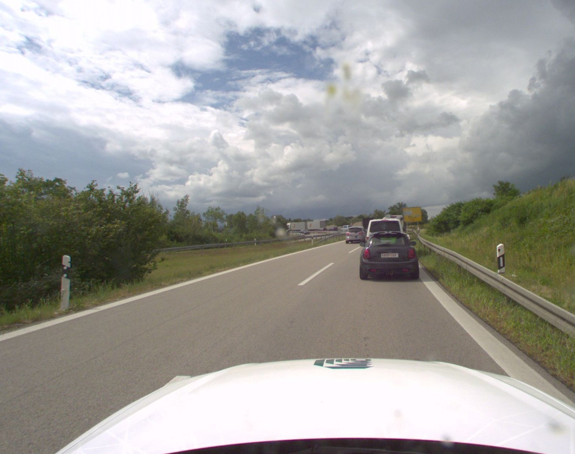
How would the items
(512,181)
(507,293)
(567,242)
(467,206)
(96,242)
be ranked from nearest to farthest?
(507,293), (567,242), (96,242), (467,206), (512,181)

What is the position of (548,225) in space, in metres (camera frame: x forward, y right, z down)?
(16.20, 13.43, -0.09)

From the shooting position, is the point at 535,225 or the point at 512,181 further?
the point at 512,181

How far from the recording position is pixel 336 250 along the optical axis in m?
23.8

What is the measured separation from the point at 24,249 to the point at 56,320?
8.58m

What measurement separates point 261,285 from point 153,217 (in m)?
11.1

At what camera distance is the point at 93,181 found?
1677 cm

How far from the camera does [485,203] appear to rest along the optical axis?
4263cm

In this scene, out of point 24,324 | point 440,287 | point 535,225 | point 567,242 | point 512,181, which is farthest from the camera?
point 512,181

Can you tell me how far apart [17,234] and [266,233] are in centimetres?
6167

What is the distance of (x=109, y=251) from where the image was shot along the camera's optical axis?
1731 centimetres

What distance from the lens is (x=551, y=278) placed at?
8.38 m

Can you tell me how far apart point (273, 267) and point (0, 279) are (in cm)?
948

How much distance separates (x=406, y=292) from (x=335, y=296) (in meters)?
1.70

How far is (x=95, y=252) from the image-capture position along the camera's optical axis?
46.8 ft

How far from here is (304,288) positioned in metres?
8.94

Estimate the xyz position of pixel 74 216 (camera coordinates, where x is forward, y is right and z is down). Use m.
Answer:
(13.80, -7.44, -0.36)

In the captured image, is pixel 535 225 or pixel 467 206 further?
pixel 467 206

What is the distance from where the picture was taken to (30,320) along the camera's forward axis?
22.8 ft

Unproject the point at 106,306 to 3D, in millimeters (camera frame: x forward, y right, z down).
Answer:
(8002, -3690, 1659)

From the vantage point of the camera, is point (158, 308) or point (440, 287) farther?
point (440, 287)

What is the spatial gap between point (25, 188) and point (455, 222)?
50.0m

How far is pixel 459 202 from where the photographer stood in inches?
2051
